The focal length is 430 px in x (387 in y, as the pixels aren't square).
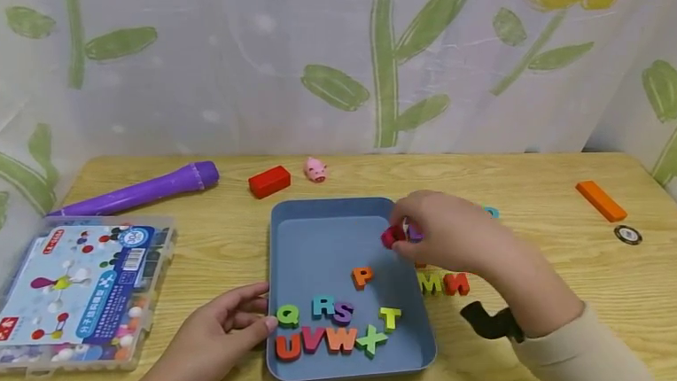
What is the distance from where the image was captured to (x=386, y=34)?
0.565 meters

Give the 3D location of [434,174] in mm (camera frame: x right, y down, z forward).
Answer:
(169, -31, 753)

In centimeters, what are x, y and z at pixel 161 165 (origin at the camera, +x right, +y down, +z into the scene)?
(-29.9, -4.8, 74.0)

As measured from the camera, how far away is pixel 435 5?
0.549m

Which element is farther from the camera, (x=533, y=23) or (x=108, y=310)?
(x=533, y=23)

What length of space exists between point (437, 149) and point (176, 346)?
557mm

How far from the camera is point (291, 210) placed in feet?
2.218

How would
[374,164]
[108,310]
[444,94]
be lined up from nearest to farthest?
[108,310]
[444,94]
[374,164]

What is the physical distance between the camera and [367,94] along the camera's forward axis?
0.654m

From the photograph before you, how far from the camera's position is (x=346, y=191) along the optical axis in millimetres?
710

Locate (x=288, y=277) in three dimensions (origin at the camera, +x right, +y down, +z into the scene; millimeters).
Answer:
(-67, 128, 591)

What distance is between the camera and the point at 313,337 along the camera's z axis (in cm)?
51.9

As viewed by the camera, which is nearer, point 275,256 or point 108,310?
point 108,310

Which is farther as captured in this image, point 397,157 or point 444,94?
point 397,157

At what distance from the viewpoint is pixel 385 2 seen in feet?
1.707

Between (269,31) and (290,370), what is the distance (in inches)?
17.88

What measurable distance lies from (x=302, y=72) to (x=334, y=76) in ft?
0.151

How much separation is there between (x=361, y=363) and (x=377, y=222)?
0.745 feet

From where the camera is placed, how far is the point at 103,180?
0.709 m

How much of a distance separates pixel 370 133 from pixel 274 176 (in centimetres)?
18.3

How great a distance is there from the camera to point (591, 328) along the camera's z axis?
14.70 inches

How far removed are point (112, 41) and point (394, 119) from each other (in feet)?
1.409

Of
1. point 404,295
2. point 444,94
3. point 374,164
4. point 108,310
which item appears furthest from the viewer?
point 374,164
